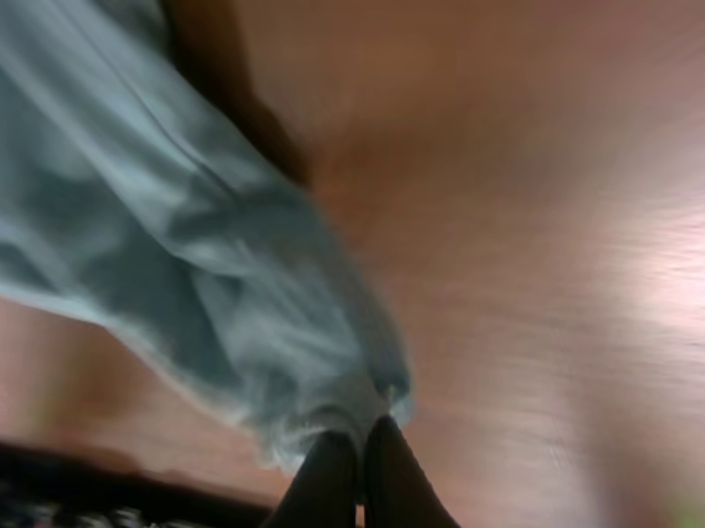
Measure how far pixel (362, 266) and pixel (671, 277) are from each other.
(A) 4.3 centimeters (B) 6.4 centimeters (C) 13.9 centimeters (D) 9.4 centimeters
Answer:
D
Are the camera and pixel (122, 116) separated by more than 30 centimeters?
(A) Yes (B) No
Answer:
B
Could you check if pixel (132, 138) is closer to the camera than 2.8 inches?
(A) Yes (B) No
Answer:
B
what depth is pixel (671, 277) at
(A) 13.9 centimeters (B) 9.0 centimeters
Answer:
A
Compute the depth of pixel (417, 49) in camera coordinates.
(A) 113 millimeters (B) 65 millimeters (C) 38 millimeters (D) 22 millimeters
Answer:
A
